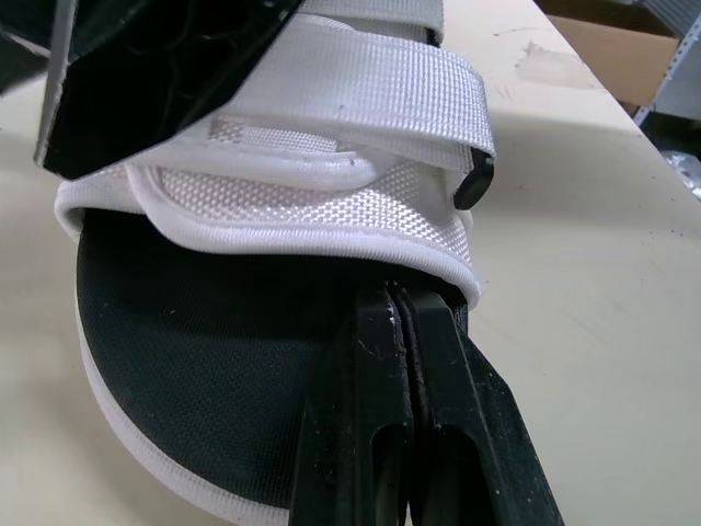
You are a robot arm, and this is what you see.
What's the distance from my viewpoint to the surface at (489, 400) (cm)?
6.3cm
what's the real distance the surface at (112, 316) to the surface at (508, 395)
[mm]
81mm
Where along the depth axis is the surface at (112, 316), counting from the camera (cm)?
9.2cm
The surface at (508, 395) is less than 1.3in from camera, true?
nope
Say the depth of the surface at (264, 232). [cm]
7.8cm
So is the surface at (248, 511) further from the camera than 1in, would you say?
yep
